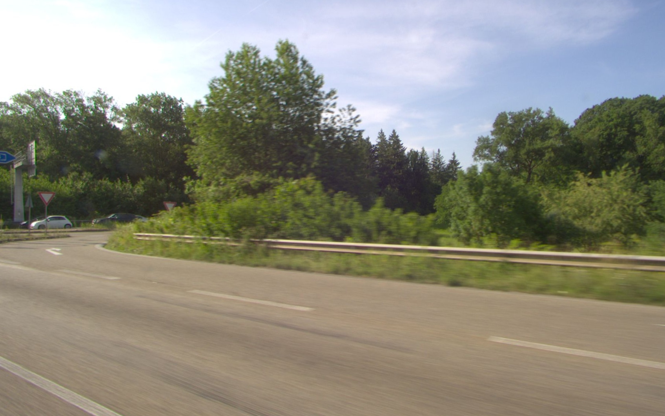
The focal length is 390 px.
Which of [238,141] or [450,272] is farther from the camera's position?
[238,141]

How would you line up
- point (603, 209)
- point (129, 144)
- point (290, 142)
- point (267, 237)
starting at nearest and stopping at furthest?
point (267, 237) < point (290, 142) < point (603, 209) < point (129, 144)

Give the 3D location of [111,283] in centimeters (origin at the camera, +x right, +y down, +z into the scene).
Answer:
(-497, 163, 874)

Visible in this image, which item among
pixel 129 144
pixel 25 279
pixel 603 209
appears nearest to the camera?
pixel 25 279

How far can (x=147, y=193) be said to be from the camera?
62.4 m

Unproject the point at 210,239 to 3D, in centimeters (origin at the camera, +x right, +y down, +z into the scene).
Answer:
(-467, 116, 1487)

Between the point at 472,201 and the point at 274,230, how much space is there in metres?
23.0

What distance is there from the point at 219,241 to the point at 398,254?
6.96 metres

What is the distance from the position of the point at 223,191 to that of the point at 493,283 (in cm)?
1458

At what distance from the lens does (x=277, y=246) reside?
42.1 feet

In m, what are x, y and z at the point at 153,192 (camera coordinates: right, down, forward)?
(-28.72, -2.38, 62.44)

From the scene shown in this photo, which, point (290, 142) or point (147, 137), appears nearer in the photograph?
point (290, 142)

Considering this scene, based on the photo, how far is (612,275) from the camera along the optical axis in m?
7.36

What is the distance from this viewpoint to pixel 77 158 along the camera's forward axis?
75.1 meters

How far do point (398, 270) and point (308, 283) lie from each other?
244 cm

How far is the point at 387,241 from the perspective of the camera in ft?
39.2

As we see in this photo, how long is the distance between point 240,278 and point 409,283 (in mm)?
4133

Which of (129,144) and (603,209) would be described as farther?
(129,144)

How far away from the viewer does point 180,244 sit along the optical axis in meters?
15.4

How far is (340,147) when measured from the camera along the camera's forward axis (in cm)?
2239

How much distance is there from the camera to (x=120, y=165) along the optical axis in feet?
232

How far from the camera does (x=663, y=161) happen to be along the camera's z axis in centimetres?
7603

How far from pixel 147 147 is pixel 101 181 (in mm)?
16455
